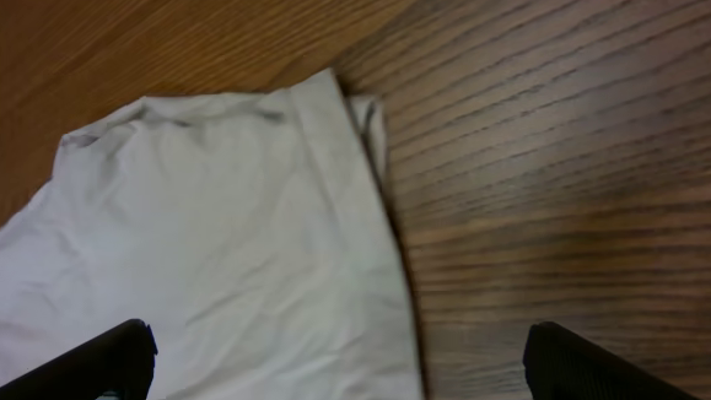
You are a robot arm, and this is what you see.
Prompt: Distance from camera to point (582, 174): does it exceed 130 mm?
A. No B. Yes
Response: B

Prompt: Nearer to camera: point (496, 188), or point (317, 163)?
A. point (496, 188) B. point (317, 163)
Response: A

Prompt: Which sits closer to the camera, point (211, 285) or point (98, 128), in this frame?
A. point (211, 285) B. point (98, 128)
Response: A

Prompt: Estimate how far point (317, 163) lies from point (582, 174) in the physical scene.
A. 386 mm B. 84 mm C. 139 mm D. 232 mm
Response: C

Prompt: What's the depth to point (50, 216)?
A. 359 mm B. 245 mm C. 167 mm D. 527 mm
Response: A

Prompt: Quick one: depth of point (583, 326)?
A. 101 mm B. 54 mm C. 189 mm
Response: C

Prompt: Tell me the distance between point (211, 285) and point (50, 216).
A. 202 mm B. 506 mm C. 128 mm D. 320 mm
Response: A

